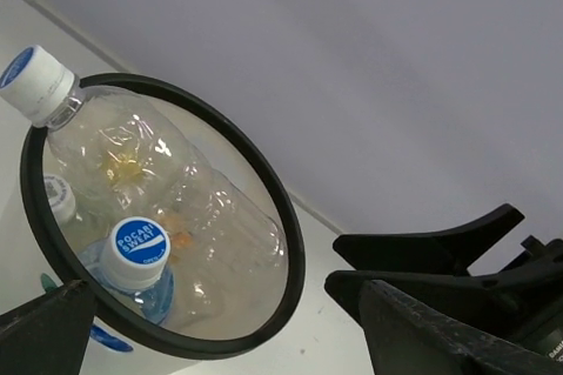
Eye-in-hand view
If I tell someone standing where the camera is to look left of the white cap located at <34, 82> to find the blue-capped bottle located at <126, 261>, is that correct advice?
No

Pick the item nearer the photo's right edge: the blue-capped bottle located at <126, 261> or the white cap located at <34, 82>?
The blue-capped bottle

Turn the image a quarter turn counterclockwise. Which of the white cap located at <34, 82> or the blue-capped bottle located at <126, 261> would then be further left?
The white cap

